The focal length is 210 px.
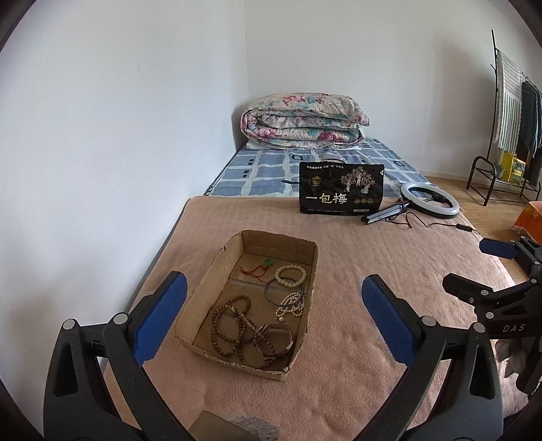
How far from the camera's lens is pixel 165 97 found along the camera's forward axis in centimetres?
45.2

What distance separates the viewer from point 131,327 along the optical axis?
6.6 cm

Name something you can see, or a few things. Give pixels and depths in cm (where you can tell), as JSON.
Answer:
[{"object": "clothes rack", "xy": [495, 82]}, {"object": "folded tripod", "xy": [387, 213], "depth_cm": 54.6}, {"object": "green pendant", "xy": [269, 262], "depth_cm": 43.4}, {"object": "cream bead bracelet", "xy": [290, 273]}, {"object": "leather band", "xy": [275, 336]}, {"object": "pearl strand", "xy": [290, 305]}]

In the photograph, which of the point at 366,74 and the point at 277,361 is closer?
the point at 277,361

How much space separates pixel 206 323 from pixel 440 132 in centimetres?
219.6

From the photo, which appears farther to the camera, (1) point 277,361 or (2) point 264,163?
(2) point 264,163

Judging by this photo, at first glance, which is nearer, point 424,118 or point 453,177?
point 424,118

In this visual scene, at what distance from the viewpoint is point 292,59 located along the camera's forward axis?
1.238 m

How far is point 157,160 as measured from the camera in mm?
472

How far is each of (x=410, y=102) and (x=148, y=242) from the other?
77.57 inches

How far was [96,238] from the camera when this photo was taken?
0.932ft

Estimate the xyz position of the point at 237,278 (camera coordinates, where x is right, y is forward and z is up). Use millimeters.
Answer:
(-65, 401, -112)

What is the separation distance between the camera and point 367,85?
1.283 m

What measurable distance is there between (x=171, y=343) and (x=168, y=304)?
27.9 cm

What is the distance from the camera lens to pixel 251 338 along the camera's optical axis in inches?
11.57

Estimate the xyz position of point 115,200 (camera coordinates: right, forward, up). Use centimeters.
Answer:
(-30.6, 33.4, 3.7)

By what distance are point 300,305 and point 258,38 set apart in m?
1.707

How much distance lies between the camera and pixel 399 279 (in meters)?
0.375
